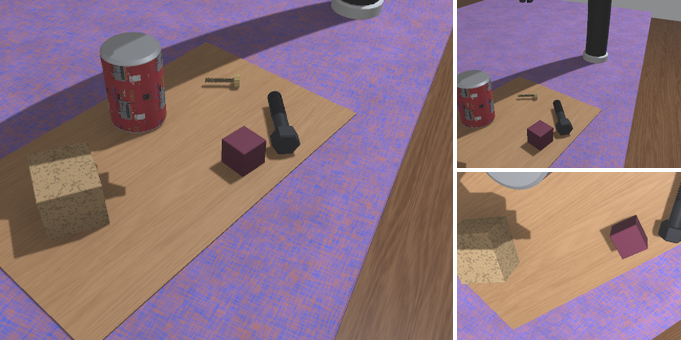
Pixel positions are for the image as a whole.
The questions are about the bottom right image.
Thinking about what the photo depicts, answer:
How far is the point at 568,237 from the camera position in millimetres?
436

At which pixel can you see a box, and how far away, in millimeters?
[481, 250], 403 millimeters

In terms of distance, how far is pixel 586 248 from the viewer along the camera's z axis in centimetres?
43.7

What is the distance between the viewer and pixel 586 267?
45.3cm

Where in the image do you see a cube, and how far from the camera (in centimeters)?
(628, 237), 37.4 centimeters

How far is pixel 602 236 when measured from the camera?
0.423 meters

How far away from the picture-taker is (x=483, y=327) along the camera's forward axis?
563mm

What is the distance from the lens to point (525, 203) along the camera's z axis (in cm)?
42.6
